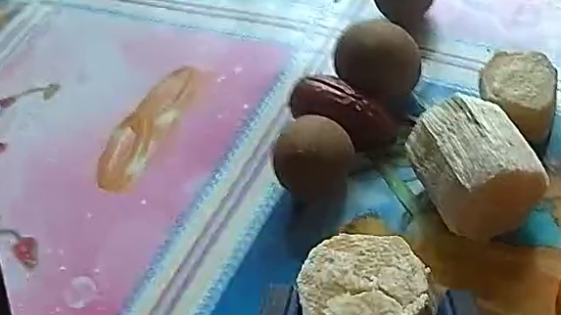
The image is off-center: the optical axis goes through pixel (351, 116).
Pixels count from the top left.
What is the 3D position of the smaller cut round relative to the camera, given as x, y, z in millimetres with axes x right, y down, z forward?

(44, -22, 164)

